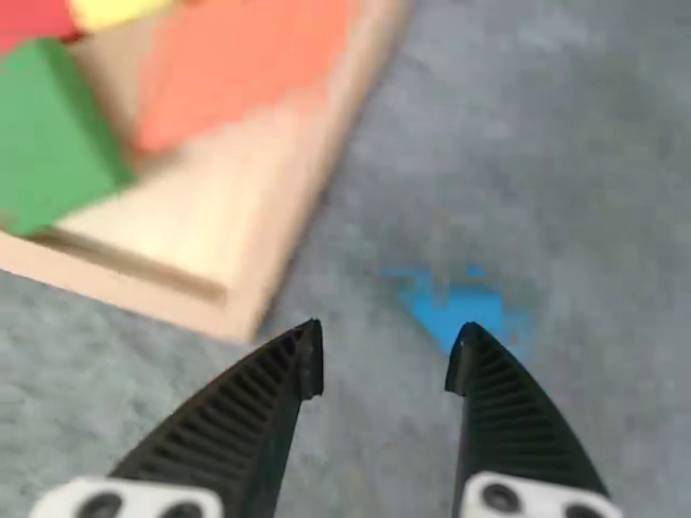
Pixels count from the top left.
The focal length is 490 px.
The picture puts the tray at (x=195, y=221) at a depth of 14 cm.
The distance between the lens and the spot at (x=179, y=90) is 12 cm.
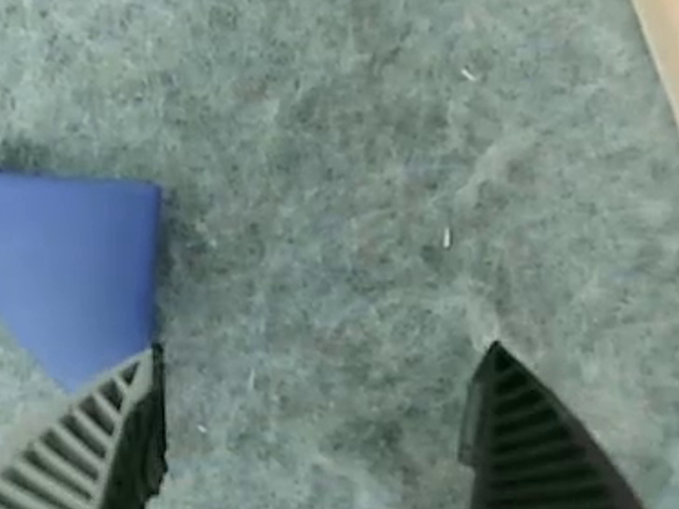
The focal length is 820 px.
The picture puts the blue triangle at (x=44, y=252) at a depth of 13 cm.
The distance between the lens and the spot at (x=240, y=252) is 15 cm.
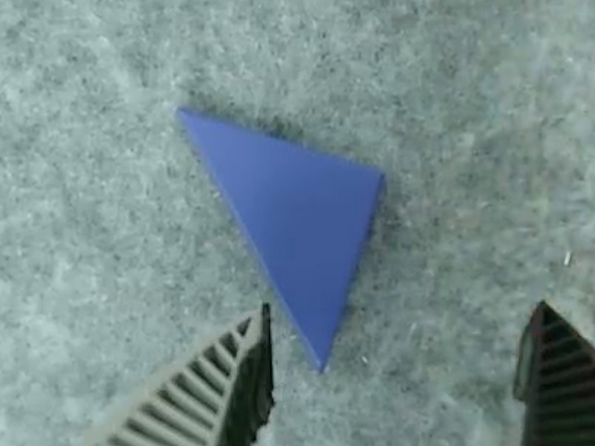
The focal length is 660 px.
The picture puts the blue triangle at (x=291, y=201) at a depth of 15 cm.
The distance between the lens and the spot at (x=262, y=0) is 16 cm.
